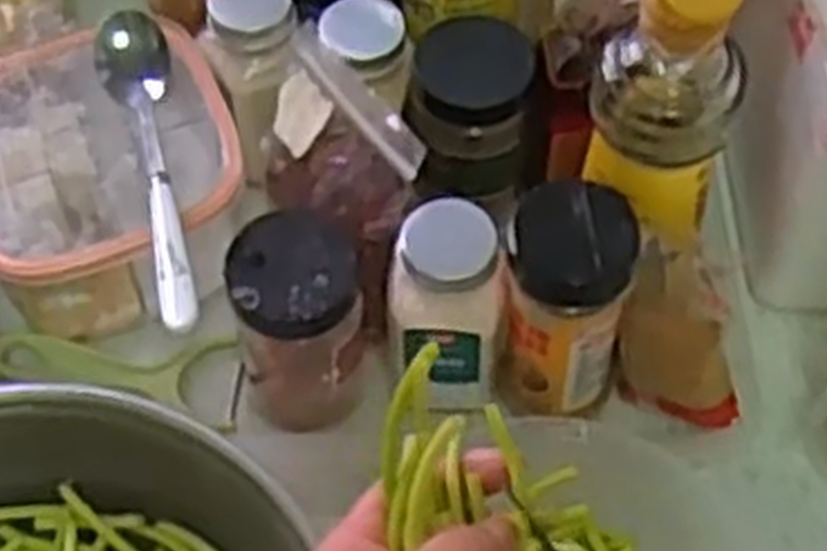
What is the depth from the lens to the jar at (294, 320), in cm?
63.0
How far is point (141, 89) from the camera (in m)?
0.614
